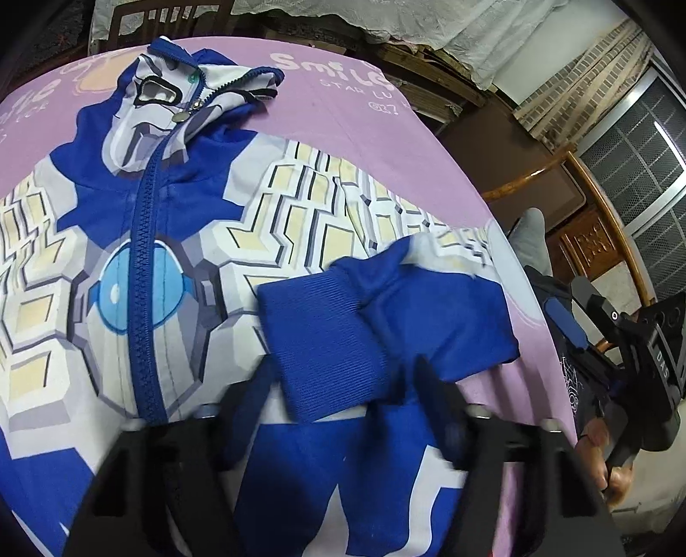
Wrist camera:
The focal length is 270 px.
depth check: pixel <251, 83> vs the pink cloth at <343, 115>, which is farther That would be the pink cloth at <343, 115>.
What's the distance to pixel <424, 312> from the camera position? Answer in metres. Depth: 0.146 metres.
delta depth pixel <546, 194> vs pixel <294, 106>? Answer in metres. It's 0.693 metres deeper.
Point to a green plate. I can't tell, because I don't see any green plate.
